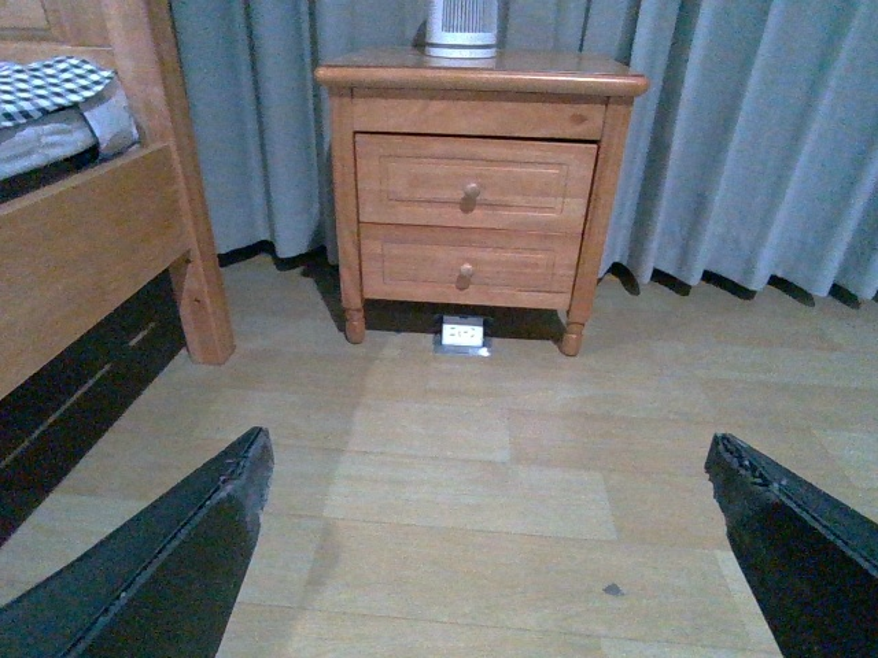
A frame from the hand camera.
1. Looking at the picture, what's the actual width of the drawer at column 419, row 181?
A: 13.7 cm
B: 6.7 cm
A
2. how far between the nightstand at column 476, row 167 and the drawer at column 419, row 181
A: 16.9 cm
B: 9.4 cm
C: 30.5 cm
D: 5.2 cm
B
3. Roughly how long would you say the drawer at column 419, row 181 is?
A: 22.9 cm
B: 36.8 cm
B
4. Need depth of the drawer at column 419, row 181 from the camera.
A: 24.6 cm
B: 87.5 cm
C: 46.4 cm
B
